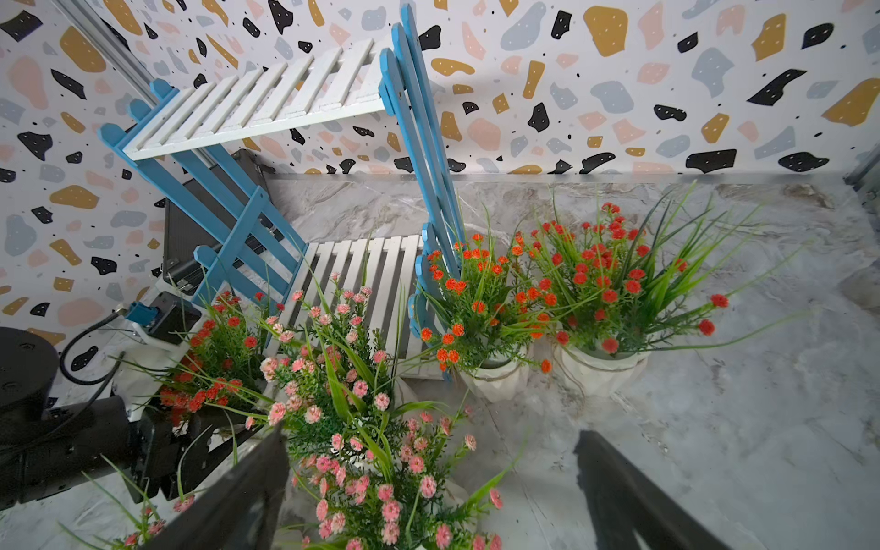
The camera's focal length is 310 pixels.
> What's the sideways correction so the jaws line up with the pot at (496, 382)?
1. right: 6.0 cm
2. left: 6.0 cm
1
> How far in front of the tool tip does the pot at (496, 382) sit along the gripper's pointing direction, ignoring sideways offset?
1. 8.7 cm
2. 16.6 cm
2
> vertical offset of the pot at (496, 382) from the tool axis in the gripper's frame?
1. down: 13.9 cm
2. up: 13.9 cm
1
